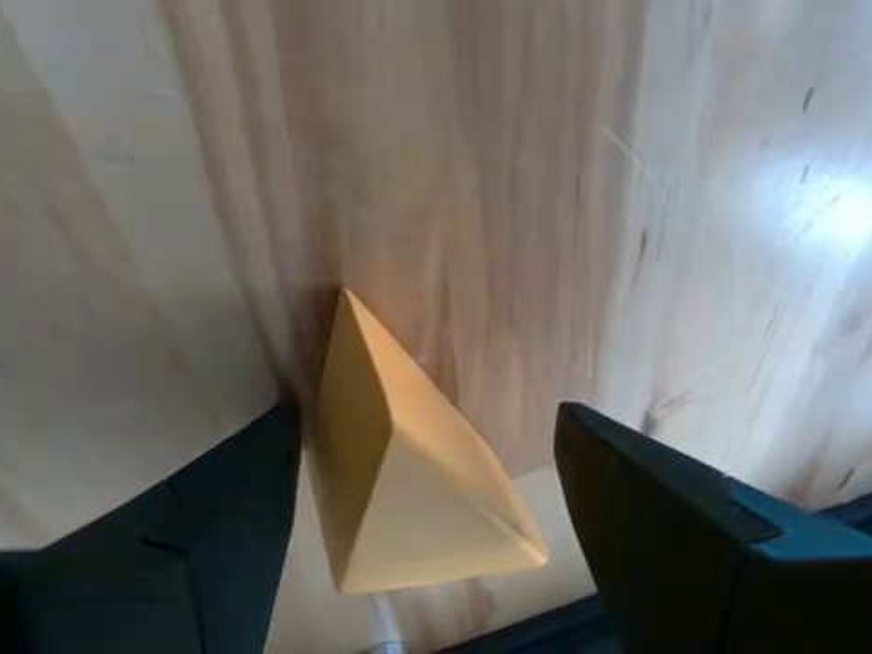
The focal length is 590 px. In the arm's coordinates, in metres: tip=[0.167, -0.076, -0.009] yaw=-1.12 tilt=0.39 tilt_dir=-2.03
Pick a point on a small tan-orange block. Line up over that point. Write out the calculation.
Small tan-orange block: pixel (404, 462)
Going straight down, the gripper lands at: (435, 430)
Offset right in the picture ≈ -0.012 m
Offset up in the picture ≈ 0.018 m, after correcting for the viewing angle (in raw pixels, the point is below the landing spot)
Picture right, in the arm's axes = (cos(yaw), sin(yaw)) = (cos(-1.12), sin(-1.12)) = (0.436, -0.900)
Picture up, in the arm's axes = (-sin(yaw), cos(yaw)) = (0.900, 0.436)
Move = offset right * picture right + offset up * picture up = -0.012 * (0.436, -0.900) + 0.018 * (0.900, 0.436) = (0.011, 0.019) m
Target = tip + move = (0.167, -0.076) + (0.011, 0.019) = (0.178, -0.057) m
Length of the move = sqrt(0.011^2 + 0.019^2) = 0.022 m
Lined up to begin with (within 0.02 m)? 0.022 >= 0.02, so no
